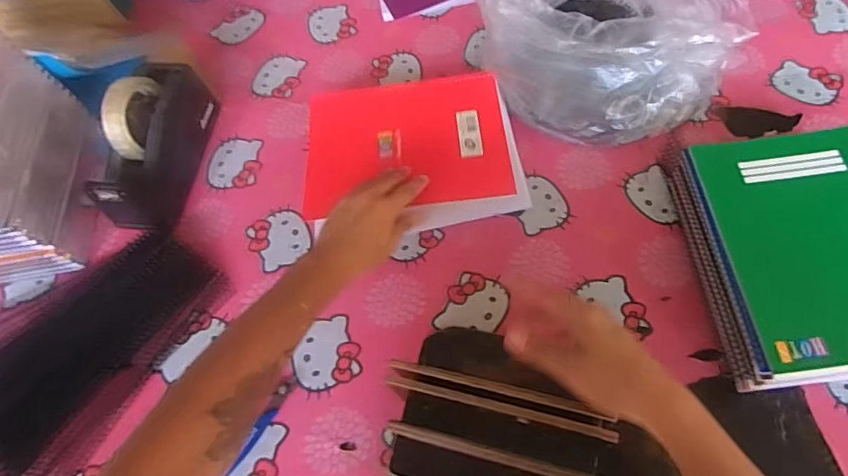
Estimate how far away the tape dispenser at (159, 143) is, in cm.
67.9
